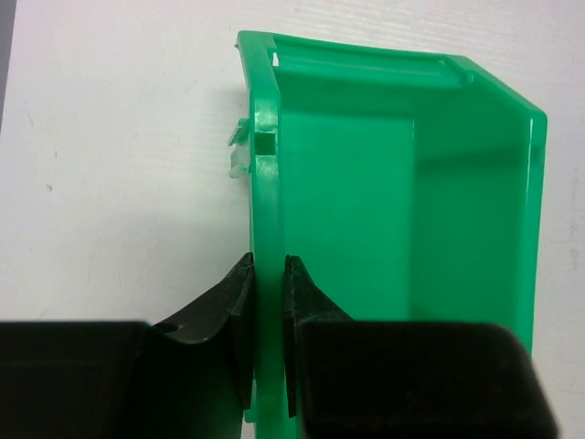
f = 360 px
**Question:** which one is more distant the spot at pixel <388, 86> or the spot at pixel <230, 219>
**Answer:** spot at pixel <230, 219>

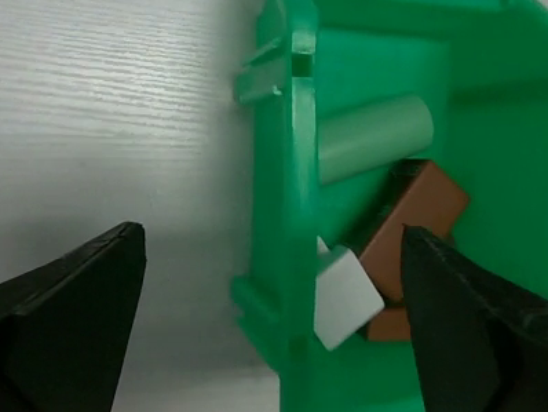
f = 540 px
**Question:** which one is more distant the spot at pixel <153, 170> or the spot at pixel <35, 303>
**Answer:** spot at pixel <153, 170>

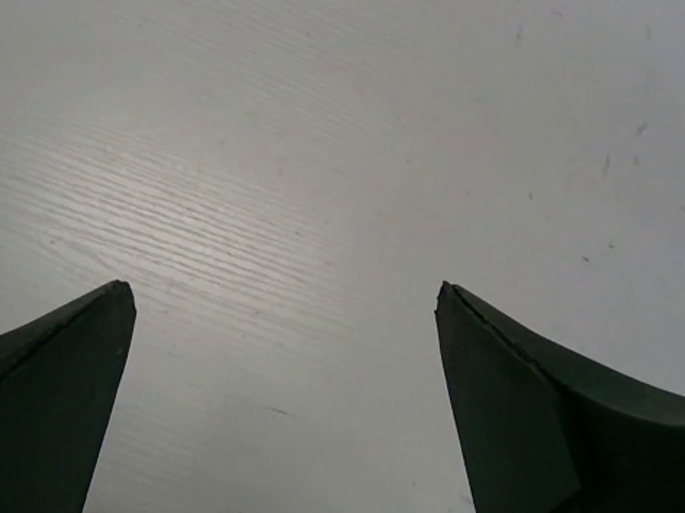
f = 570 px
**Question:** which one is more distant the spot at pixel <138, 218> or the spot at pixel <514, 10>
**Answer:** spot at pixel <514, 10>

